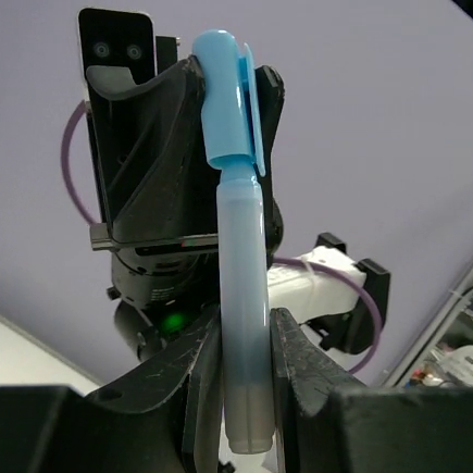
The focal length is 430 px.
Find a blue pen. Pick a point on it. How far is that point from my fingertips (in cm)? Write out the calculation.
Where the fingertips would meet: at (248, 313), depth ≈ 14.9 cm
Blue pen: at (232, 108), depth ≈ 12.5 cm
Ahead = object depth − fingertip depth = 12.5 − 14.9 = -2.4 cm
Right of the fingertips ≈ -0.4 cm
Down from the fingertips ≈ -6.3 cm
Straight-line distance = √(ahead² + right² + down²) = √((-2.4)² + (-0.4)² + (-6.3)²) = 6.8 cm
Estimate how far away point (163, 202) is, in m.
0.157
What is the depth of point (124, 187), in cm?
17.5
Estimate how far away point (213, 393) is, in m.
0.092
